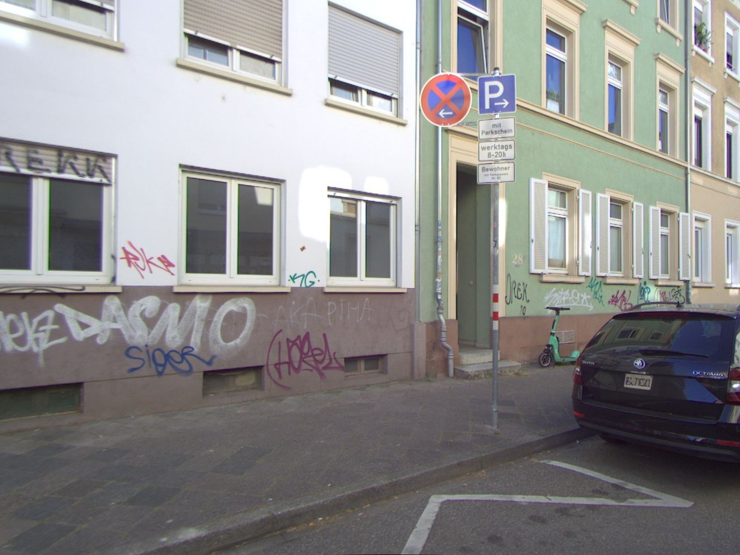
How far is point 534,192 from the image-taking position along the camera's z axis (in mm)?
9214

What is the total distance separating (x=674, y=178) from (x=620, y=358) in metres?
11.7

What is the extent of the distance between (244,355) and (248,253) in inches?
188

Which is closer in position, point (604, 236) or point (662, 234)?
point (604, 236)

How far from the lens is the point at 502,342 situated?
28.2ft

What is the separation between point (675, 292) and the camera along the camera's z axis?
503 inches

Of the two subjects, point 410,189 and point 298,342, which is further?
point 410,189

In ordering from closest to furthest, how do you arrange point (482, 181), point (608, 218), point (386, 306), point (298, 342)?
point (482, 181) → point (298, 342) → point (386, 306) → point (608, 218)

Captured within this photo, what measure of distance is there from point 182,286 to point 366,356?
302 centimetres

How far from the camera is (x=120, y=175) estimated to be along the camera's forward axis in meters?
5.27

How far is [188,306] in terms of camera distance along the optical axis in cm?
564

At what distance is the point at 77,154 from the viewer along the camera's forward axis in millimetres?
5140

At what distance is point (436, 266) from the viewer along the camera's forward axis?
770 centimetres

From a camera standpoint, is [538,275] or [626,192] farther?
[626,192]

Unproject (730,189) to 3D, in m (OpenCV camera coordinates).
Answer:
(12.39, -2.90, 15.08)

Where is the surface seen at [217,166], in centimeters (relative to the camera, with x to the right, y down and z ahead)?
(-190, -133, 582)

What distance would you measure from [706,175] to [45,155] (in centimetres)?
1674

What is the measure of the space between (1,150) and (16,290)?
52.9 inches

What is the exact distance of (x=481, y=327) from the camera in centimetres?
894

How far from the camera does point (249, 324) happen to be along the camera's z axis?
6034mm

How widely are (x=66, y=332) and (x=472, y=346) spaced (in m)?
6.75

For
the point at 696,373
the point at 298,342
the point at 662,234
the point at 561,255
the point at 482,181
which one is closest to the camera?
the point at 696,373

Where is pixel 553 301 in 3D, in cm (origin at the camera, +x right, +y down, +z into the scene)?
(394, 50, 961)
